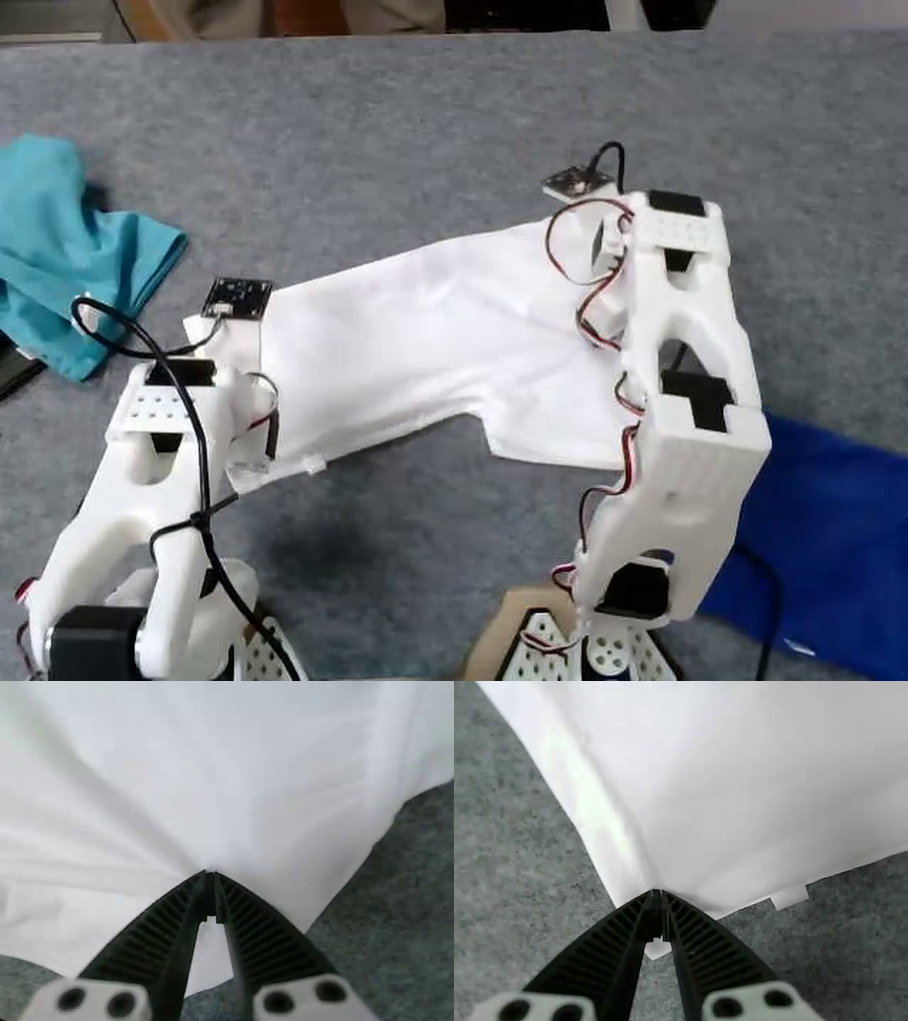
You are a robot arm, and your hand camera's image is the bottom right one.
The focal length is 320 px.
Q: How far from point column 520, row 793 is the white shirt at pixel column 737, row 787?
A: ~8.1 centimeters
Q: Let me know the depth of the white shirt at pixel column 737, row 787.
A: ~11.9 centimeters
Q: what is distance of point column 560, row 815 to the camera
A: ~12.4 centimeters
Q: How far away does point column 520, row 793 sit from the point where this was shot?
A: ~12.0 centimeters
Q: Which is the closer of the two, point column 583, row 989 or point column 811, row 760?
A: Point column 583, row 989
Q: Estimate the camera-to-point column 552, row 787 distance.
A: ~11.9 centimeters
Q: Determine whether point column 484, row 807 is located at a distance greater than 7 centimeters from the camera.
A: Yes
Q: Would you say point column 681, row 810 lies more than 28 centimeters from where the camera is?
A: No
